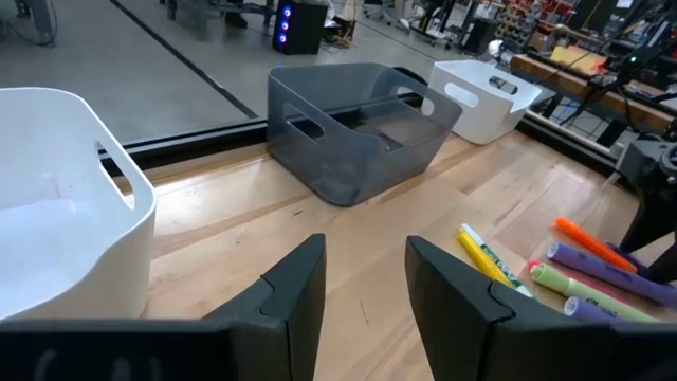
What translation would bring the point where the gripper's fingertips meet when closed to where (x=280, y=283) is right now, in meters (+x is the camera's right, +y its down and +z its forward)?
(-0.023, 0.000, -0.038)

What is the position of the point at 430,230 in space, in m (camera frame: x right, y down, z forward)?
(0.087, 0.036, 0.335)

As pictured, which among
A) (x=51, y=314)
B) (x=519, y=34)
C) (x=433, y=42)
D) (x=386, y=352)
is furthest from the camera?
(x=433, y=42)

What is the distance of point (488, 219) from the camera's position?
378mm

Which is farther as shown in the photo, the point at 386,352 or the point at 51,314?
the point at 386,352

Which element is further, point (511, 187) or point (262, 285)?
point (511, 187)

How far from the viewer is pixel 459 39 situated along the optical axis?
451.7 centimetres

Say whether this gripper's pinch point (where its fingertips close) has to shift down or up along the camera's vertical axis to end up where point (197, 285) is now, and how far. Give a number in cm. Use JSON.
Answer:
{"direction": "down", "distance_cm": 4.1}

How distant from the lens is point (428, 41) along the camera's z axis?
15.208 ft

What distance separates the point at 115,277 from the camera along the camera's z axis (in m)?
0.158

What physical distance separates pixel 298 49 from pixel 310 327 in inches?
146.36

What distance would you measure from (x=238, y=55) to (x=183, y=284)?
3.331 meters

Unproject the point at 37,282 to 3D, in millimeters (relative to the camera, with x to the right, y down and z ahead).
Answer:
(-177, 52, 199)

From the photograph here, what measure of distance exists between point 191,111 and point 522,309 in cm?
235.8

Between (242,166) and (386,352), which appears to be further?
(242,166)

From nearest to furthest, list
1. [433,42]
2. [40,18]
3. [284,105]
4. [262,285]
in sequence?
1. [262,285]
2. [284,105]
3. [40,18]
4. [433,42]

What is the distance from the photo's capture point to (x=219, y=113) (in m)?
2.214

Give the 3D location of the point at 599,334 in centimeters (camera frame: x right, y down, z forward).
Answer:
(2.9, 1.6, 3.8)

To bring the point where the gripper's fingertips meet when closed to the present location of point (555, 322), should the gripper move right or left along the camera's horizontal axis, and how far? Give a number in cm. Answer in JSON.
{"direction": "right", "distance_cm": 2.6}

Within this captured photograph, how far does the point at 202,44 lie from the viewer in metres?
3.141

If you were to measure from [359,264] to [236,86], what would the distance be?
2614mm

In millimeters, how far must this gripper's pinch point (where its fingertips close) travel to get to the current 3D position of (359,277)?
162

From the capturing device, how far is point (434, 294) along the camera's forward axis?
8.3cm

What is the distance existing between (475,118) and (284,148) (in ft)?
0.998

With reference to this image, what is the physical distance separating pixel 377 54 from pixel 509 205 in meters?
3.595

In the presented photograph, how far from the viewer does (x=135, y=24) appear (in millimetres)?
3142

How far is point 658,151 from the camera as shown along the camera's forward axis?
1.053 feet
